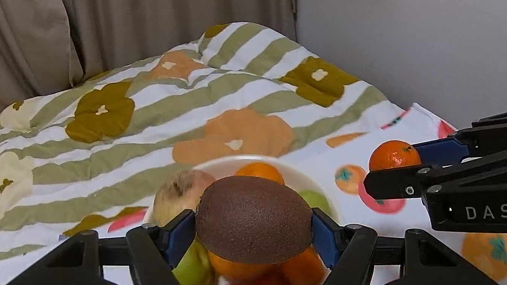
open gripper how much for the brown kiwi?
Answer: About 58 mm
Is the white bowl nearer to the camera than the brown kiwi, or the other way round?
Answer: The brown kiwi
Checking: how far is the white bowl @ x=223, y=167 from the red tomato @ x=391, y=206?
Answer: About 204 mm
